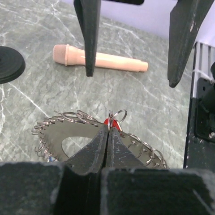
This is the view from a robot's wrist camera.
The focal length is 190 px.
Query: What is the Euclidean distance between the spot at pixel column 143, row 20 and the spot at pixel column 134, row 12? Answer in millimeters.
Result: 39 mm
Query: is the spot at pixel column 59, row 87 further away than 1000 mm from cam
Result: No
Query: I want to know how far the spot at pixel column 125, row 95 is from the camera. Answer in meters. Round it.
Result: 0.45 m
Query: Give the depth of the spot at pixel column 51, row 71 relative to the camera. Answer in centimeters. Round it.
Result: 46 cm
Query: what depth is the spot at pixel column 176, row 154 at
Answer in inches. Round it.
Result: 15 in
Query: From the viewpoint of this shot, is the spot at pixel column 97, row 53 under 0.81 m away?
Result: Yes
